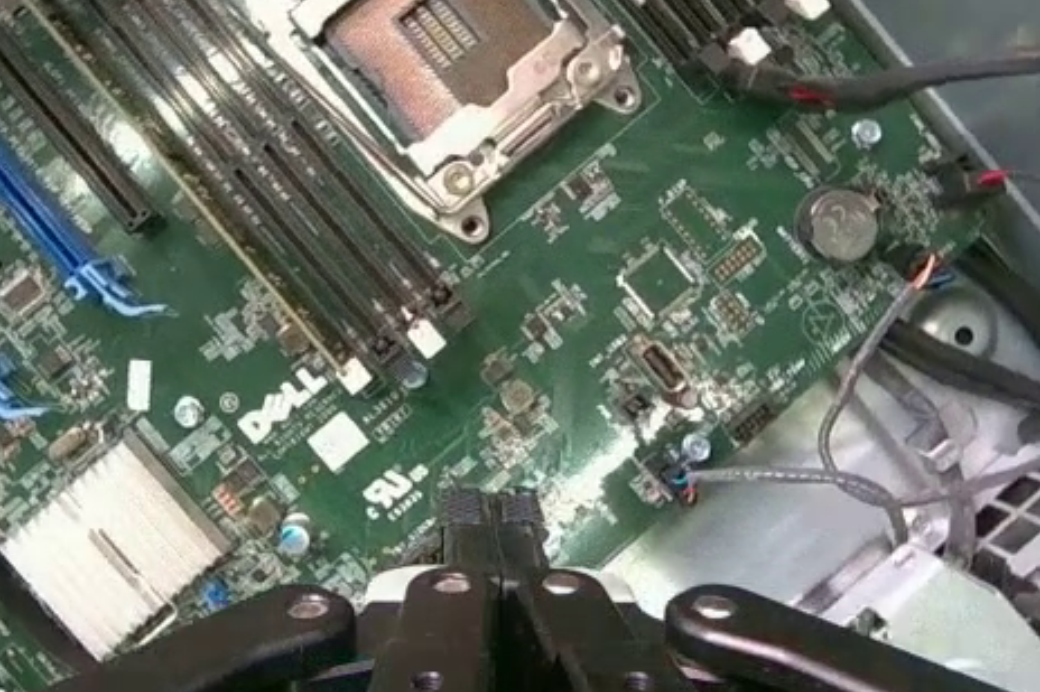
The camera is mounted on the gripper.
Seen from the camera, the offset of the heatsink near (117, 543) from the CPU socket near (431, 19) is 83 mm left, 142 mm down and 12 mm back.
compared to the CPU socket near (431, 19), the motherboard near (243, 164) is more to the left in this shot.
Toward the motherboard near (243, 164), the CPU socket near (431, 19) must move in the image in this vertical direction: down.
